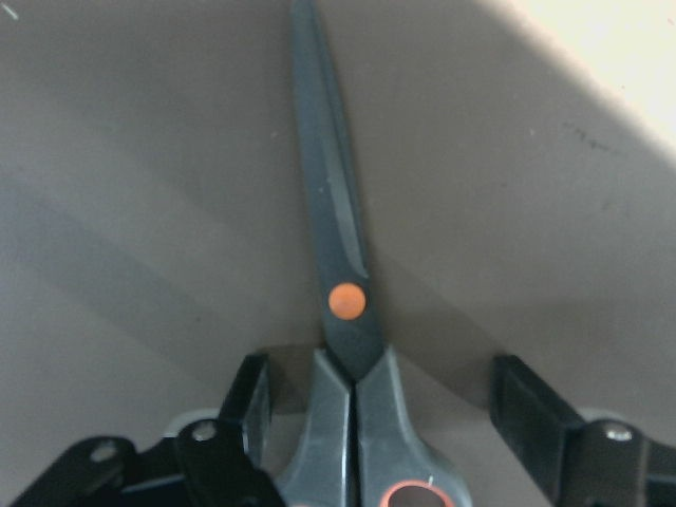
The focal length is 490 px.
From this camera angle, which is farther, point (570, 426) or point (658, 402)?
point (658, 402)

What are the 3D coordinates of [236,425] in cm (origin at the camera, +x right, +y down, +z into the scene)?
(-2.2, 3.6, 10.2)

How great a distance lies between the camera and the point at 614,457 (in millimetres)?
90

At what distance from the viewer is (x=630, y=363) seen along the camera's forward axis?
0.126 meters

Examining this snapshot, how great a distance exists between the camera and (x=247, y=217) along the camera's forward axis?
0.126 m

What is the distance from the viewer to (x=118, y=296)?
132 millimetres

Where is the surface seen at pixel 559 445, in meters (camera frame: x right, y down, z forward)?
(0.044, 0.039, 0.099)

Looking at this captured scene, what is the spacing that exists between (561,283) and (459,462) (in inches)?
2.17

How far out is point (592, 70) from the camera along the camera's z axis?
0.117 m

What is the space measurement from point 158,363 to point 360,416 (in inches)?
2.22

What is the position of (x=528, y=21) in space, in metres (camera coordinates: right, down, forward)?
(0.044, -0.055, 0.116)

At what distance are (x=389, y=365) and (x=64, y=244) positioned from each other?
92 mm

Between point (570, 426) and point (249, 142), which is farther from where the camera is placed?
point (249, 142)

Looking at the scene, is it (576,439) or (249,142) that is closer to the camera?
(576,439)

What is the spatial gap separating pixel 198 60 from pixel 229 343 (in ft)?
0.241

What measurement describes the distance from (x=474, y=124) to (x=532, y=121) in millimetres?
14

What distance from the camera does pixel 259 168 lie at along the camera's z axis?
4.90 inches

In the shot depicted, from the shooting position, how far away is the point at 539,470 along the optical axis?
10.7 cm

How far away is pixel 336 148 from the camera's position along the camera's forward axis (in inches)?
4.64

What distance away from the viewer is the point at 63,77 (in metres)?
0.126

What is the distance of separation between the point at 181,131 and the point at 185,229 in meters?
0.025
